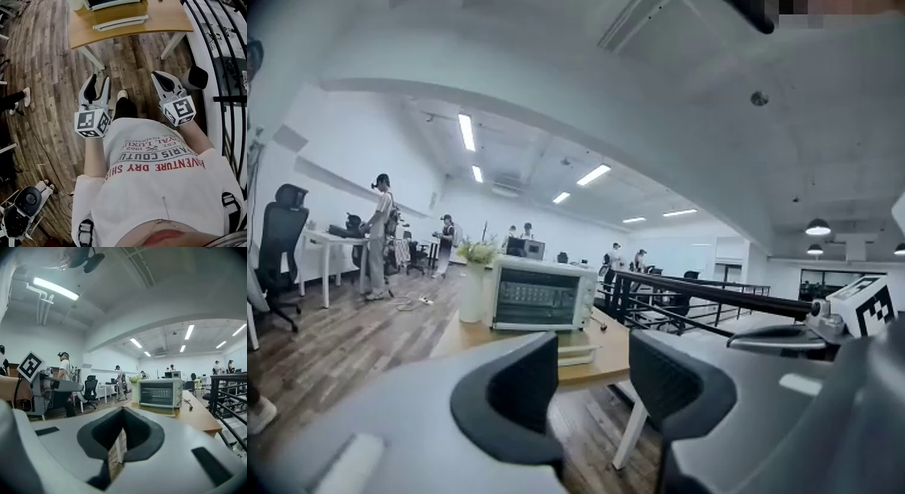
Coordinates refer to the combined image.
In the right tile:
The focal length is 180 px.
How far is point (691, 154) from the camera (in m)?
2.036
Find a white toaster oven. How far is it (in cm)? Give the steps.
Pixel: (537, 295)
Edges: (492, 292), (593, 299)
Size in pixels = √((593 − 492)² + (299 − 292)²) = 101 px
Actual size ≈ 36.9 cm
Distance = focal length × actual size ÷ size in pixels = 180 × 36.9 ÷ 101 = 65.8 cm
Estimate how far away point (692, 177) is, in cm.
205.9
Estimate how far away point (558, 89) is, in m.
1.173
